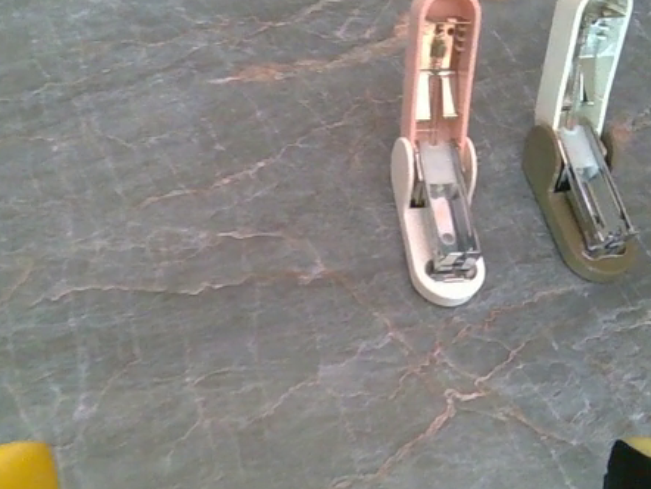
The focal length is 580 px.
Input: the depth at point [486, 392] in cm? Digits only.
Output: 20.3
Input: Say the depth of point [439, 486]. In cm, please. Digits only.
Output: 18.6
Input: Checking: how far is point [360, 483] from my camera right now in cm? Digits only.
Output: 18.4
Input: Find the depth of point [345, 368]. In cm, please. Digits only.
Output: 20.2
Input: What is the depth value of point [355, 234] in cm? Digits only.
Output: 22.8
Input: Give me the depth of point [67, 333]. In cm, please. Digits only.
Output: 19.9
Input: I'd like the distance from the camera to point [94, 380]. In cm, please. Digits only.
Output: 19.2
